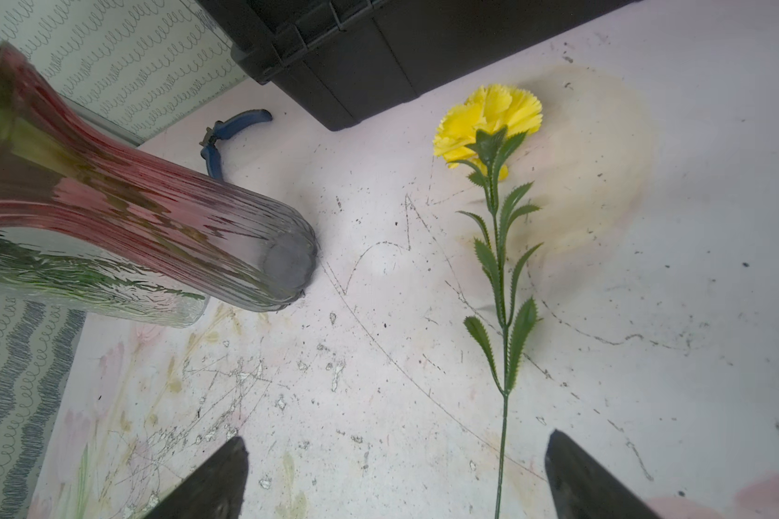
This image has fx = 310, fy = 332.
In this camera frame, the fingers aim at the black toolbox located at (355, 57) once they move up.
In the left-right direction, the black toolbox located at (355, 57) is displaced from the claw by 0.03 metres to the left.
In the pointing direction, the distance still to close between the jaws and the black toolbox located at (355, 57) is 0.24 metres.
